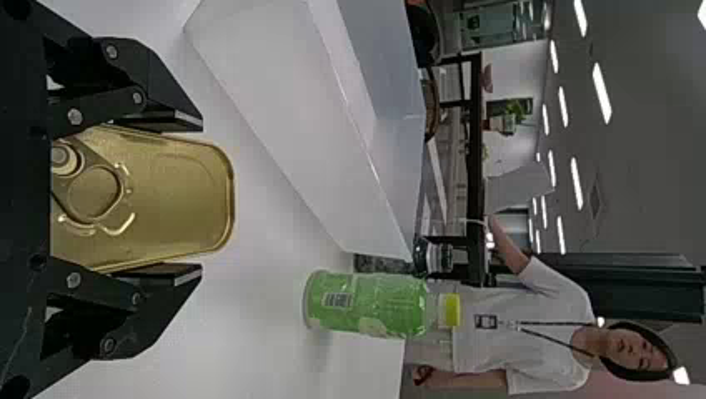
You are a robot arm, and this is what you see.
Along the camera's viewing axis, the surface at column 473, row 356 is 150 cm out.
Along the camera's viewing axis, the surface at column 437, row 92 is 175 cm out.
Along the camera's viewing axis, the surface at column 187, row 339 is 23 cm out.
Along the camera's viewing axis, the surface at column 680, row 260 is 174 cm out.
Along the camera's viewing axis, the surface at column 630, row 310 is 169 cm out.
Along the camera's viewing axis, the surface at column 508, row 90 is 916 cm out.
